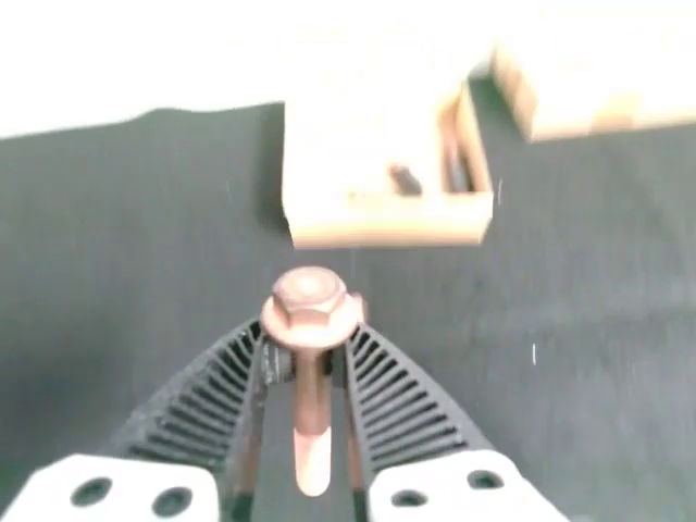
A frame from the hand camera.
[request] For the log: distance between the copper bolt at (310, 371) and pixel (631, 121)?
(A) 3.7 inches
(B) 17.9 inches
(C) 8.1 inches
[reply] (B) 17.9 inches
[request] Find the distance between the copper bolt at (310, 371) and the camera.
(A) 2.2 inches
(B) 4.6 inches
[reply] (B) 4.6 inches
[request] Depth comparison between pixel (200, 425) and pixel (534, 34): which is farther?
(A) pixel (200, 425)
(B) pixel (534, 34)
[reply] (B) pixel (534, 34)
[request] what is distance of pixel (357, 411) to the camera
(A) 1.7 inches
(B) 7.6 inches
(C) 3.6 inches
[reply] (C) 3.6 inches
